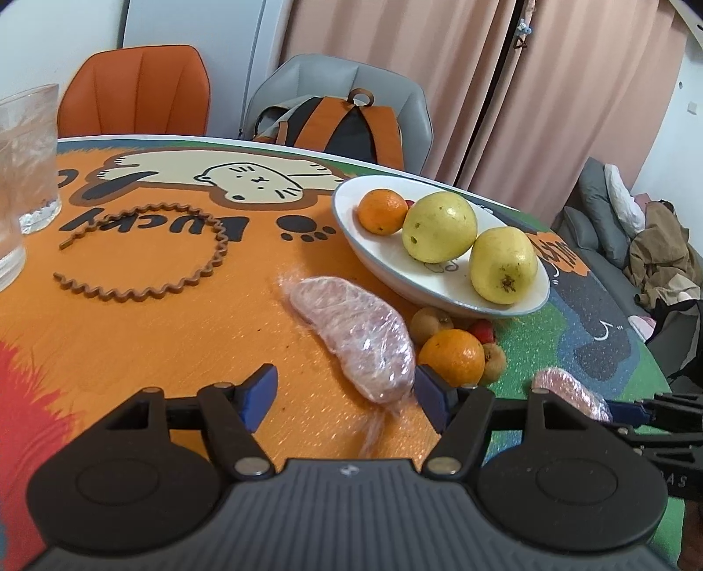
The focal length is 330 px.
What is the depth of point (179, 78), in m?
0.703
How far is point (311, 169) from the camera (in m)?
0.405
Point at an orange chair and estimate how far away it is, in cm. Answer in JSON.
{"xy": [136, 88], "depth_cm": 67.2}
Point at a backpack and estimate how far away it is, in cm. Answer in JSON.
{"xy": [347, 128], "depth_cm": 67.6}
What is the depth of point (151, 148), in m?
0.364
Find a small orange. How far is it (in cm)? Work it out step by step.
Position in the image: (381, 211)
Edge pixels: (371, 233), (392, 190)
Apparent size = sqrt((392 - 371)**2 + (233 - 190)**2) = 48 px
Real size ~ 4.2 cm
Distance from the camera = focal length * real size / apparent size = 330 * 4.2 / 48 = 28.9 cm
